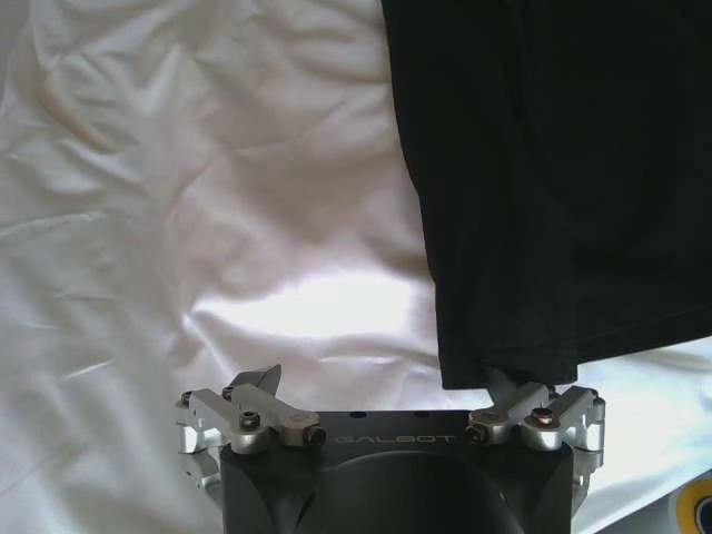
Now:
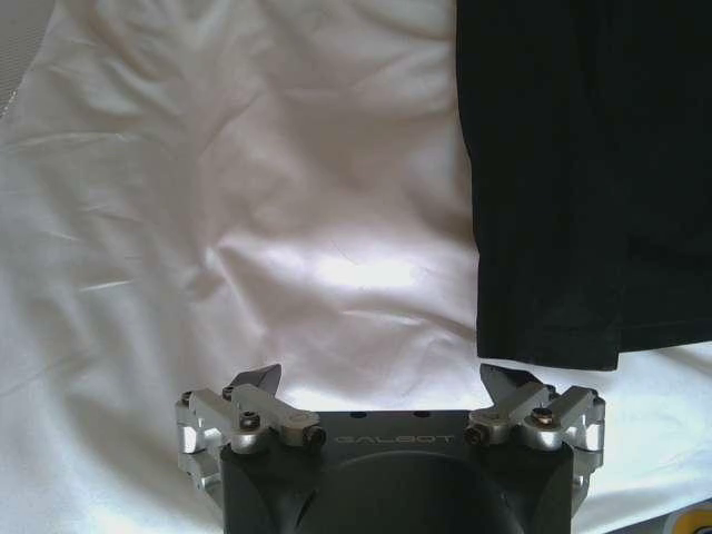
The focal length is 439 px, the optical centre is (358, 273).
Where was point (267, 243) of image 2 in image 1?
[239, 302]
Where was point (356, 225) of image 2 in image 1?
[321, 274]
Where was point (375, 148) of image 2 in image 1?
[329, 197]
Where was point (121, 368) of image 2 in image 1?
[114, 450]
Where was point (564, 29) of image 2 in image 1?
[490, 59]
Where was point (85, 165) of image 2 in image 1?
[53, 250]
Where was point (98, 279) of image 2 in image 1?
[80, 364]
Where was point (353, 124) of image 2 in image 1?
[305, 175]
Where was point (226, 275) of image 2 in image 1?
[204, 338]
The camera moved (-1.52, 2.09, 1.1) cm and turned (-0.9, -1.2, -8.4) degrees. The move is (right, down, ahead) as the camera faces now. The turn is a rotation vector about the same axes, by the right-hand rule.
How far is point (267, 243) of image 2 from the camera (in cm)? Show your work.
In image 1: (239, 302)
Lens distortion: small
Without the rotation = (239, 302) rotated by (0.9, 1.2, 8.4) degrees = (246, 278)
Shift in y = 278 - 243 = 35 px
Pixels from centre = 278 - 273 = 5 px
Depth = (focal length × move down - pixels from centre × move ahead) / shift = (439 × 2.09 - 5 × 1.1) / 35 = (917.51 - 5.5) / 35 = 912.01 / 35 = 26.1 cm
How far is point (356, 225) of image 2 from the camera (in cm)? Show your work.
In image 1: (321, 274)
Lens distortion: small
Without the rotation = (321, 274) rotated by (0.9, 1.2, 8.4) degrees = (331, 262)
Shift in y = 262 - 225 = 37 px
Pixels from centre = 262 - 273 = -11 px
Depth = (focal length × move down - pixels from centre × move ahead) / shift = (439 × 2.09 - (-11) × 1.1) / 37 = (917.51 - (-12.1)) / 37 = 929.61 / 37 = 25.1 cm
